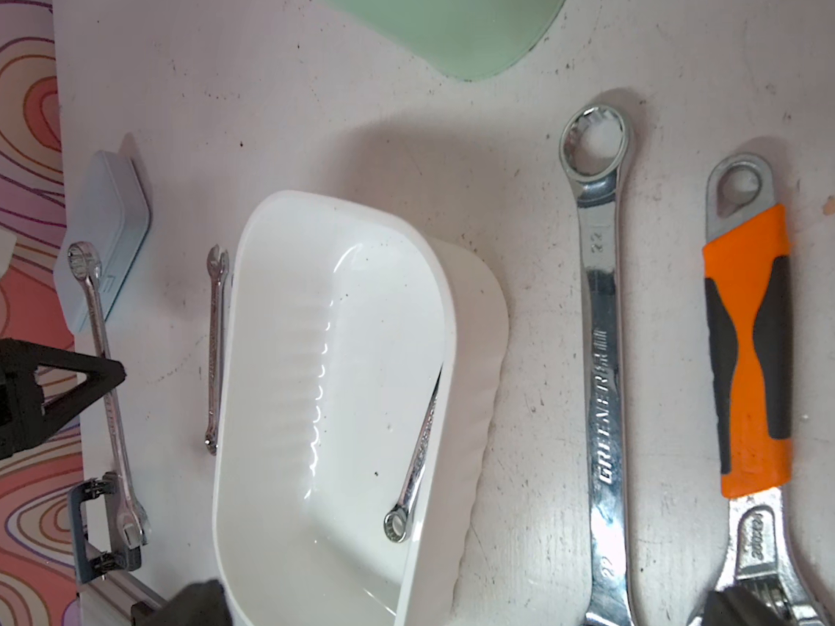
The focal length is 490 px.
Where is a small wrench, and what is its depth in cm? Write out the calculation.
Location: (217, 263)
Edge pixels: (215, 453), (218, 245)
Size in pixels = √((218 − 215)² + (453 − 245)²) = 208 px
Physical size ≈ 17.1 cm
Depth = focal length × physical size ÷ size in pixels = 490 × 17.1 ÷ 208 = 40.3 cm
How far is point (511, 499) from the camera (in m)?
0.27
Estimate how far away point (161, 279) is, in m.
0.48
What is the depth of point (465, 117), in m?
0.27
